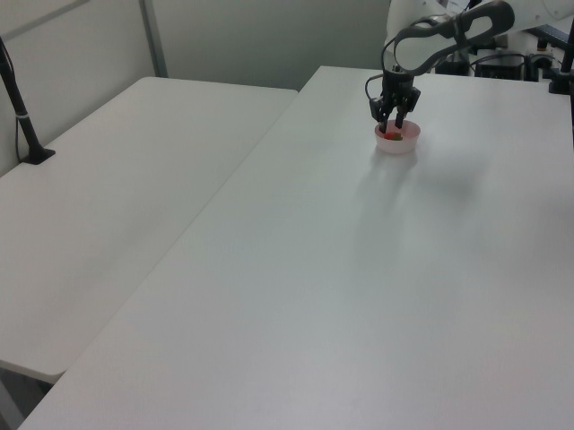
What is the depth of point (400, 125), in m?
1.42
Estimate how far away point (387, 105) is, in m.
1.35
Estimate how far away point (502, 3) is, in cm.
98.3
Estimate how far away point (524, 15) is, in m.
0.98
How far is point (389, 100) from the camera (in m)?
1.34
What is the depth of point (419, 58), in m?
1.11
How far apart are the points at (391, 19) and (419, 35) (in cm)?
13.8
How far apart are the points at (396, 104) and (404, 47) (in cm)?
25.6
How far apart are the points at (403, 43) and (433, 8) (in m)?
0.12
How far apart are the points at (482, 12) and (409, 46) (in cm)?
15.4
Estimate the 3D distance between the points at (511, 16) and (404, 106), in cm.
41.1
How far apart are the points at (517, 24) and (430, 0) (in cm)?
23.1
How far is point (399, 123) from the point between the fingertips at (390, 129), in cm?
2.8
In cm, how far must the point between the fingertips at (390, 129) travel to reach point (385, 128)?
3.3
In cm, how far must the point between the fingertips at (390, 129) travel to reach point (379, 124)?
4.4
